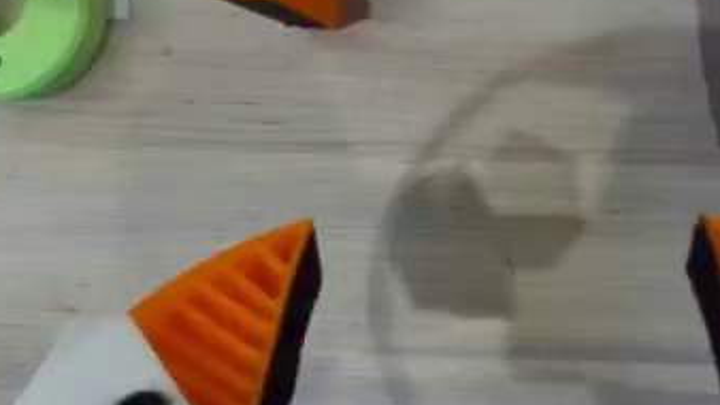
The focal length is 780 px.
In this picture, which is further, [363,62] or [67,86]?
[67,86]

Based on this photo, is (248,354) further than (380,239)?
No

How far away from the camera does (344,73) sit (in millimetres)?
346

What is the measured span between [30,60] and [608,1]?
0.800 ft

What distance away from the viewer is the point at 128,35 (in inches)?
14.39

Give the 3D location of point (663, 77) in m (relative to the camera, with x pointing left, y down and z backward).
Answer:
(-0.128, -0.053, -0.315)

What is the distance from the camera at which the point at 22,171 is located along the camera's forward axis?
0.38 m

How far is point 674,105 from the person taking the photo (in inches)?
12.43

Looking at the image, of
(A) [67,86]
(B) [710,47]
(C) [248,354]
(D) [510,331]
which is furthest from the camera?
(A) [67,86]

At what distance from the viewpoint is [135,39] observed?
0.36m

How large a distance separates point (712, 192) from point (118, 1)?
0.27 meters

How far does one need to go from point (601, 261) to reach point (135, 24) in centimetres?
23.0

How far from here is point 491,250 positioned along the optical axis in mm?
340

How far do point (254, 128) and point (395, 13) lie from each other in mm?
80

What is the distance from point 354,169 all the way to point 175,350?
0.595ft

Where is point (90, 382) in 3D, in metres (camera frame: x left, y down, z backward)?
(0.054, 0.037, -0.171)

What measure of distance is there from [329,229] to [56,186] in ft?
0.41

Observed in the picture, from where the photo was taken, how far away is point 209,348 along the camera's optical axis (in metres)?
0.18

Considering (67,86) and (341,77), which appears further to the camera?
(67,86)

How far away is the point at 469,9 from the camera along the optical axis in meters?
0.33

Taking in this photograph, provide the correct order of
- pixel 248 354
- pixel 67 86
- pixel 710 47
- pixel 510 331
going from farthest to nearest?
pixel 67 86 > pixel 510 331 > pixel 710 47 > pixel 248 354

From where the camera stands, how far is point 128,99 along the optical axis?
36.9 cm

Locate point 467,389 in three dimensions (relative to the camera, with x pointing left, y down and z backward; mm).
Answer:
(-49, 84, -349)
